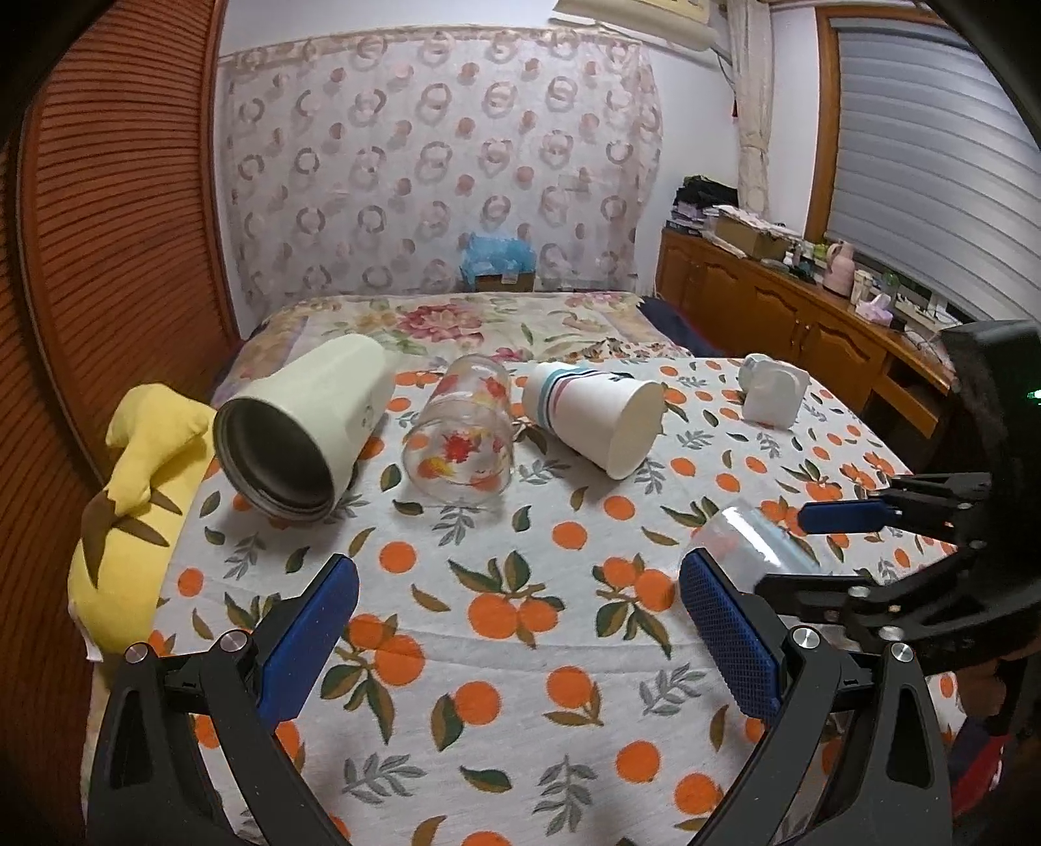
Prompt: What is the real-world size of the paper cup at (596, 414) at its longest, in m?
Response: Approx. 0.102 meters.

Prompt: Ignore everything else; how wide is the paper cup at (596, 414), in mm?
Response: Approx. 58 millimeters.

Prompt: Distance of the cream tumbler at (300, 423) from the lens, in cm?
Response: Approx. 17.8 centimeters.

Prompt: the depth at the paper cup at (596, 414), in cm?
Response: Approx. 24.3 centimeters.

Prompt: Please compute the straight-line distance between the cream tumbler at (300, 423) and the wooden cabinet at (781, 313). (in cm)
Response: Approx. 173.4 centimeters.

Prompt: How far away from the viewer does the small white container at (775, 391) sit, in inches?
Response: Approx. 12.8 inches.

